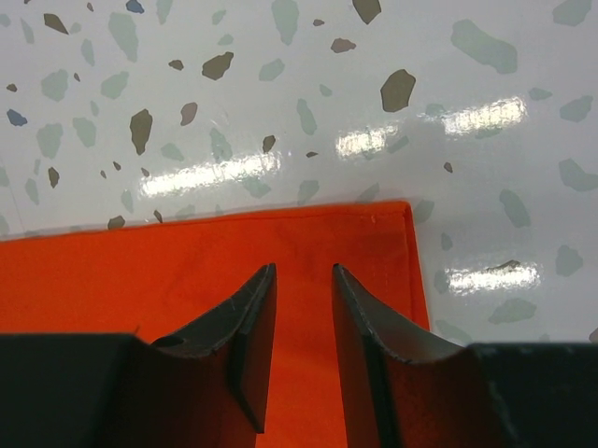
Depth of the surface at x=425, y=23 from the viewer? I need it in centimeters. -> Roughly 15.9 cm.
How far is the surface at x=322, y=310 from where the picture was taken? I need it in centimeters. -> Roughly 19.9 cm.
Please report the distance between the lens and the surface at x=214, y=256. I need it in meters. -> Roughly 0.207 m.
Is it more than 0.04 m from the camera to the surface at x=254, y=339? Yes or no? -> Yes.
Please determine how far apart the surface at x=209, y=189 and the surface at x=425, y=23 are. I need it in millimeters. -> Roughly 132 mm.
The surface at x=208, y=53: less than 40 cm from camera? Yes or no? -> Yes.
